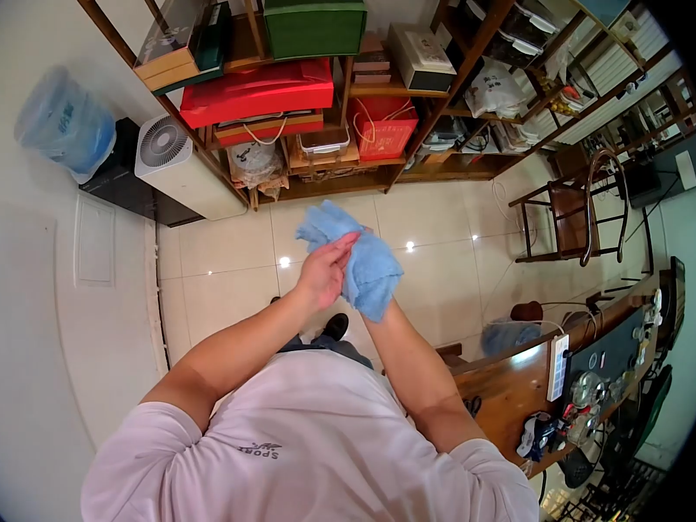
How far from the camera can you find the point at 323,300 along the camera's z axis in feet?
1.50

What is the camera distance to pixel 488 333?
1.55 meters

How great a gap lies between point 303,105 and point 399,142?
1.692 feet

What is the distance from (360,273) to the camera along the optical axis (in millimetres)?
470

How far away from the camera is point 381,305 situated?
1.493ft

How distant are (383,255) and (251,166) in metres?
0.75

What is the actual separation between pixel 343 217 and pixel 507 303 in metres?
1.66

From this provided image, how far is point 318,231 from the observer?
494 mm

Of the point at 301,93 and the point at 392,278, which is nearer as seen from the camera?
the point at 392,278

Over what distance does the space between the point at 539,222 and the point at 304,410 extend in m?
2.16

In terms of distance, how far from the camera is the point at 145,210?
49.20 inches

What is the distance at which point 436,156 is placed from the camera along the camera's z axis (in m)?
1.44

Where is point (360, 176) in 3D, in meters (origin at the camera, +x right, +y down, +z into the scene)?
(0.073, -0.458, 1.414)

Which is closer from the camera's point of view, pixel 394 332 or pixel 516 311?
pixel 394 332

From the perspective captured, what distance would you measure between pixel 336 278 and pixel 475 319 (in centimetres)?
144.4

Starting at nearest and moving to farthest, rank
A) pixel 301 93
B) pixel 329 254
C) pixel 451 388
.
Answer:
pixel 451 388 → pixel 329 254 → pixel 301 93

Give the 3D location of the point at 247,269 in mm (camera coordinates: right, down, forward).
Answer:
(-568, 50, 1444)

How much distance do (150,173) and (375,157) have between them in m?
0.90

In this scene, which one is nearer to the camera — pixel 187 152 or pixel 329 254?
pixel 329 254

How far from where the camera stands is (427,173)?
1.52m

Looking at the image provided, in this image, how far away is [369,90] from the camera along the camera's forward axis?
646 millimetres

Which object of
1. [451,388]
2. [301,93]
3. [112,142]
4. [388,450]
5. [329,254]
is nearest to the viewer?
[388,450]

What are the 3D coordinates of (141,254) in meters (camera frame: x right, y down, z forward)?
(-1.187, -0.032, 1.217)
